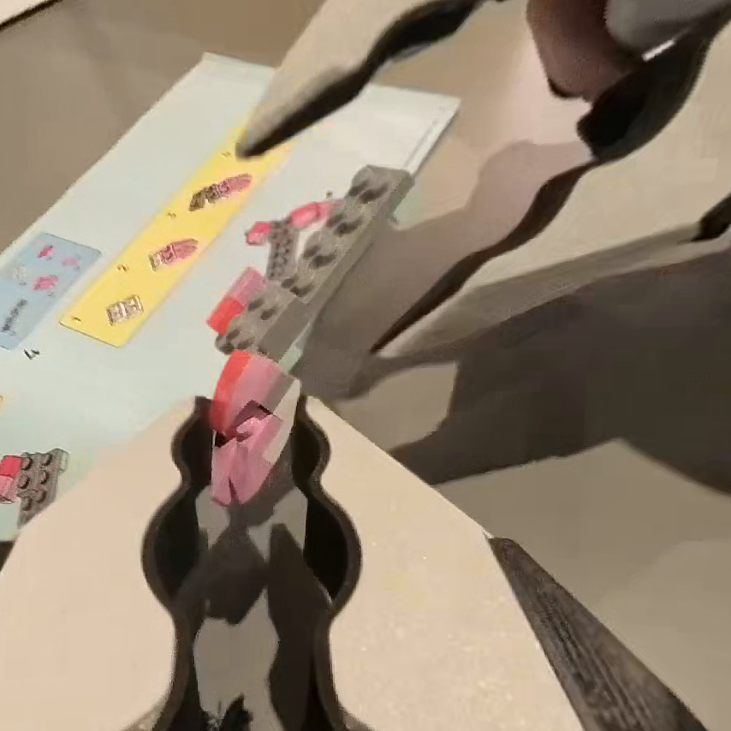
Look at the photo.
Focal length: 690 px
Tell me how far into the scene the spot at 638,270 sits, measured from the camera. Use centimeters. Just the number. Answer: 25.1
At what distance from the camera does the spot at 707,684 appear (centimeters)? Just the number. Answer: 16.3
Pick the nearer of the spot at 104,205 and the spot at 716,213. Answer: spot at 716,213
How far into the scene is the spot at 504,464, counting from the camera (centimeters)? Just the number. Answer: 20.1
Guess how far the spot at 93,347 is from the lens. Use centimeters. Just the number. Answer: 22.8
camera to the spot at 693,38 distance pls
Use centimeters. Just the number. Answer: 15.7
What's the as-the-crow-flies distance from the spot at 93,347 to the spot at 693,38 (centimeters)? Just the number. Answer: 17.8
